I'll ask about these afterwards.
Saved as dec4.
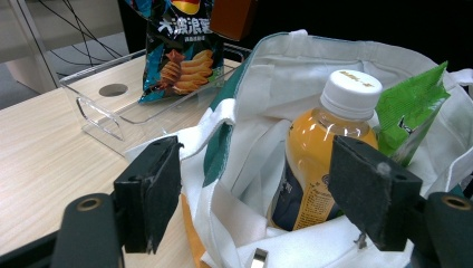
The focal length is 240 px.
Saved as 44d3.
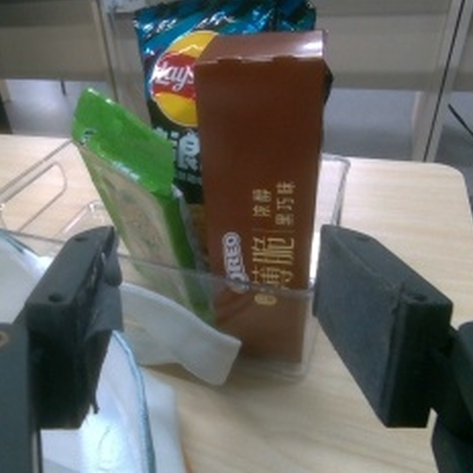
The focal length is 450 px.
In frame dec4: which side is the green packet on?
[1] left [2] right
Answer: [2]
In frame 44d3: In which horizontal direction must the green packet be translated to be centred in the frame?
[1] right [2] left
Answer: [1]
